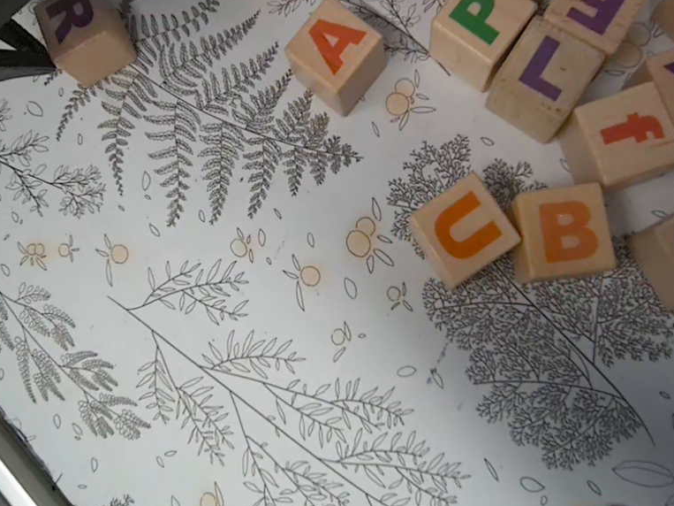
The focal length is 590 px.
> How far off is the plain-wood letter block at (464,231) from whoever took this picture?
~218 mm
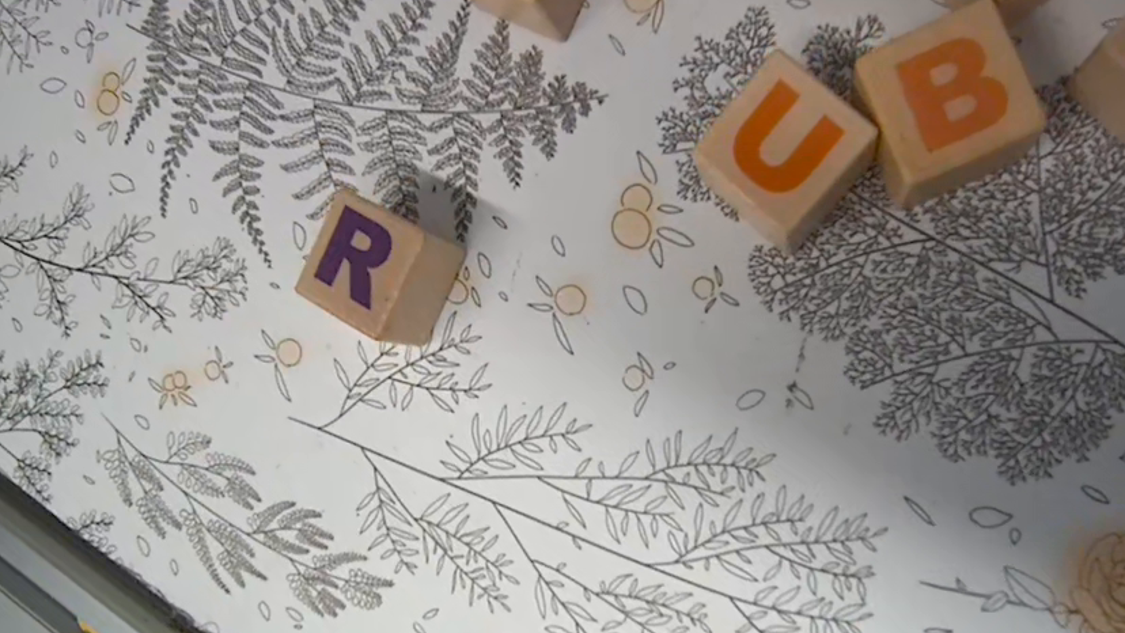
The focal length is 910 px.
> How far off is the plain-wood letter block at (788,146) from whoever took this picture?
~206 mm
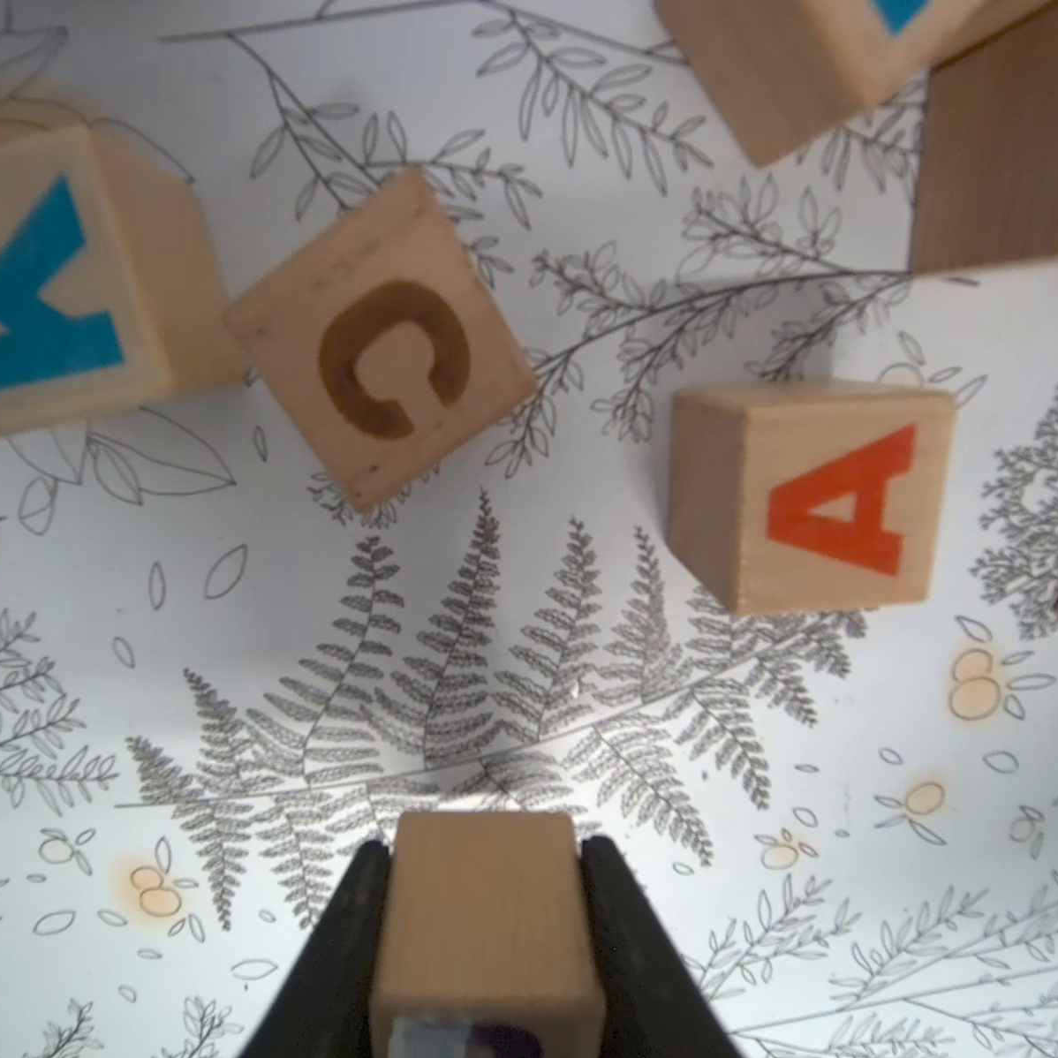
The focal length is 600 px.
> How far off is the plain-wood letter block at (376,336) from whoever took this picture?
~75 mm
